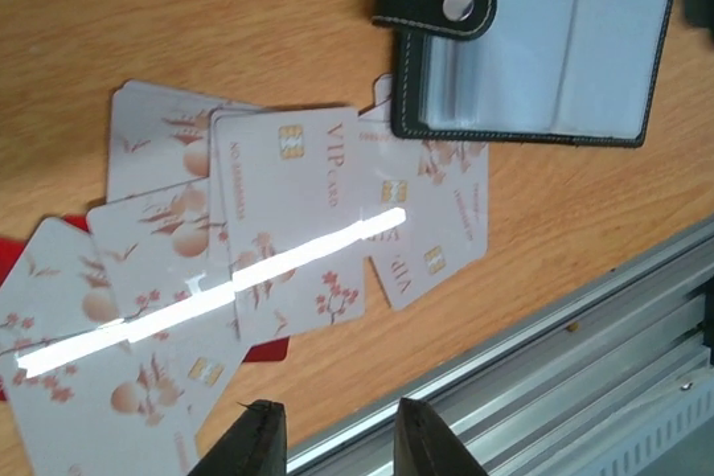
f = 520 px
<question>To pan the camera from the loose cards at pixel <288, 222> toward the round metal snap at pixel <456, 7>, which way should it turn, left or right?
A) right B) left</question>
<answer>A)</answer>
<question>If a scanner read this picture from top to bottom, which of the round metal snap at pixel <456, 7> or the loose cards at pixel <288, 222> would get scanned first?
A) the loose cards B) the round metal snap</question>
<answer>B)</answer>
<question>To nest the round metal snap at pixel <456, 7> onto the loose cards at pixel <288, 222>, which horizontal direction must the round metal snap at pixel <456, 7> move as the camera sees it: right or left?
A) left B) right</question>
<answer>A)</answer>
